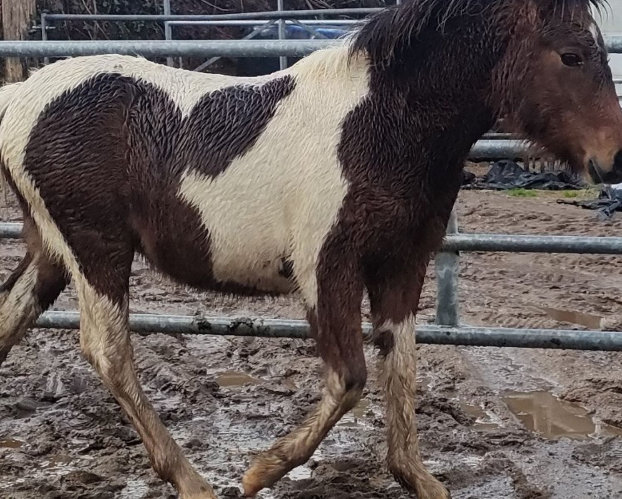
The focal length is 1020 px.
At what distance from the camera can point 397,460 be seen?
127 inches

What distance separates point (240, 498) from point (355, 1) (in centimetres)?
1240

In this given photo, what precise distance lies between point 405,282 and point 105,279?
0.96 meters

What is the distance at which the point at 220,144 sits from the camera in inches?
124

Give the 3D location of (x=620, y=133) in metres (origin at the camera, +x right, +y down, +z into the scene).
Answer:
(0.89, -0.34, 2.96)

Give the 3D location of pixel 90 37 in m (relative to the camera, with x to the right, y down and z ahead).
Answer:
(-2.49, -2.40, 11.42)

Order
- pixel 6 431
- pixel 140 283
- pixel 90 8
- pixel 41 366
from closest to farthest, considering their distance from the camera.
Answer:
1. pixel 6 431
2. pixel 41 366
3. pixel 140 283
4. pixel 90 8

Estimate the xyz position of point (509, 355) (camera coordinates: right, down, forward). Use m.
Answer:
(0.93, 0.50, 4.80)

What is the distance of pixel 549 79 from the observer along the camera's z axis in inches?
118

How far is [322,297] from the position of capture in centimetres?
306

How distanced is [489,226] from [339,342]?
487cm

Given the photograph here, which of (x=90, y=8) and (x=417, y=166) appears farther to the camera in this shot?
(x=90, y=8)

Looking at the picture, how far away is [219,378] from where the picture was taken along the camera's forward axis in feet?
14.9

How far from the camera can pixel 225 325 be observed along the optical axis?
392cm

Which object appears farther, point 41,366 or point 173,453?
point 41,366

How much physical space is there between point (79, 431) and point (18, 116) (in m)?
1.27

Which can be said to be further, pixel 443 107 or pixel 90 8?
pixel 90 8

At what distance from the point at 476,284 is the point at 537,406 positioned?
79.5 inches

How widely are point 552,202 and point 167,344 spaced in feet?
16.0

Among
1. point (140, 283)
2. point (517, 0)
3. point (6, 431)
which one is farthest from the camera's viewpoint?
point (140, 283)

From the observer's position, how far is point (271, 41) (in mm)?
3708

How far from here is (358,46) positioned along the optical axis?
3.15m

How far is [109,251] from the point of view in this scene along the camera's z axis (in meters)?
3.23
